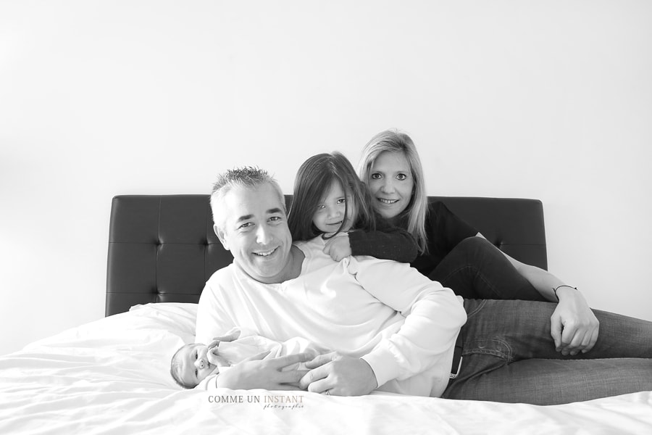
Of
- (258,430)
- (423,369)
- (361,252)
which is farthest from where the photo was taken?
(361,252)

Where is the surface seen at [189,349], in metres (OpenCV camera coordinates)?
(-0.37, 0.36, 1.33)

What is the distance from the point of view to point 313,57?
2537 millimetres

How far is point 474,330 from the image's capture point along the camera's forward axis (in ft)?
4.85

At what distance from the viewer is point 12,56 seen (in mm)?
2574

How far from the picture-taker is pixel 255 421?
2.97 feet

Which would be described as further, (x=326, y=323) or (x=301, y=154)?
(x=301, y=154)

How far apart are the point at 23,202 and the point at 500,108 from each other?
2511mm

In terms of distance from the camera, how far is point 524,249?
7.63 ft

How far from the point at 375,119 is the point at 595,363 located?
5.17 feet

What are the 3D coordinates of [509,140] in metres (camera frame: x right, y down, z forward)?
(0.94, -0.40, 2.52)

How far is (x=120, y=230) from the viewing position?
2328 mm

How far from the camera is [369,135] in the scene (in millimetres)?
2525

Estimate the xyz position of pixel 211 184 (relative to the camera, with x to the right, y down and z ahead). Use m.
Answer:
(-0.58, -0.17, 2.49)

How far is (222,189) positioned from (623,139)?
6.98ft

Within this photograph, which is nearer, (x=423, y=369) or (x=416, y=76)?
(x=423, y=369)

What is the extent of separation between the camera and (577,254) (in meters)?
2.51

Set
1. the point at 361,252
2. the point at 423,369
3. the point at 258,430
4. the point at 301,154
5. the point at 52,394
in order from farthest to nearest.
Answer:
1. the point at 301,154
2. the point at 361,252
3. the point at 423,369
4. the point at 52,394
5. the point at 258,430

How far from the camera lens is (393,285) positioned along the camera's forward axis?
4.68 feet

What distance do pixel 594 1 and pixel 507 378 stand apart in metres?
2.16

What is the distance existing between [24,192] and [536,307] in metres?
2.47

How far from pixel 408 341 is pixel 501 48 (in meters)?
1.87

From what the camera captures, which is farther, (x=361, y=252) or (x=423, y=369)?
(x=361, y=252)
